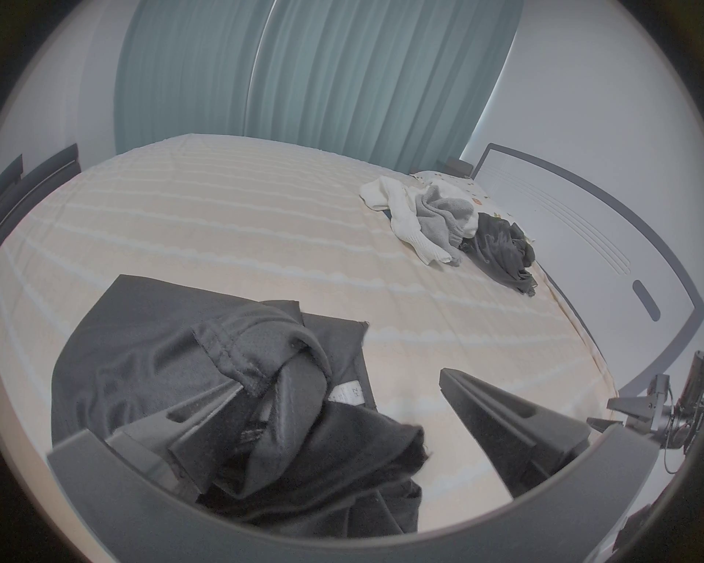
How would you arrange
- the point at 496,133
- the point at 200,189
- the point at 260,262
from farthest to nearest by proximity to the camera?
the point at 496,133 → the point at 200,189 → the point at 260,262

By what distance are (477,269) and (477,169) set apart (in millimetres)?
1113

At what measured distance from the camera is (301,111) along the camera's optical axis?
3.410 feet

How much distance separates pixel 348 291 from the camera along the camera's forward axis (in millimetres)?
231

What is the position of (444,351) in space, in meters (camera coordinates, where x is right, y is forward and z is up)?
(0.111, 0.204, -0.083)

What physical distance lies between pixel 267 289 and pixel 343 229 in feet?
0.611

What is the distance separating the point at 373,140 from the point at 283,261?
1.442 m

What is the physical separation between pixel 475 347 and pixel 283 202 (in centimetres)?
41.2

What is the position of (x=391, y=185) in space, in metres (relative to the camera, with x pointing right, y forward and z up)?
(0.094, 0.410, 0.225)

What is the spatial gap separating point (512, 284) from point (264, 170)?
2.388ft

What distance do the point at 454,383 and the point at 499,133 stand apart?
1603 millimetres

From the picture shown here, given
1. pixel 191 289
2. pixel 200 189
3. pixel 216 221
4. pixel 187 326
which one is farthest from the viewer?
pixel 200 189

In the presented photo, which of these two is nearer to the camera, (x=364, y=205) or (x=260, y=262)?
(x=260, y=262)

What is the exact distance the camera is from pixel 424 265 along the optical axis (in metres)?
0.334

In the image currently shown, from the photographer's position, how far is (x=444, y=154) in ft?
4.328

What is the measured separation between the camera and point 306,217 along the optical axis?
0.331m

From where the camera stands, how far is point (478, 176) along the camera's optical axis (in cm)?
100.8

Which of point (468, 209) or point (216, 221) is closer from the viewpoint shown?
point (216, 221)

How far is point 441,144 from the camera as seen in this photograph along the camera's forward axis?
1.252 meters

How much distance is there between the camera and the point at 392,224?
39.1cm

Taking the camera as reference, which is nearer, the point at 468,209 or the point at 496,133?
the point at 468,209

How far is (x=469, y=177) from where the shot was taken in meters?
1.094

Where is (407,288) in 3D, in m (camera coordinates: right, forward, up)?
(0.081, 0.267, -0.010)
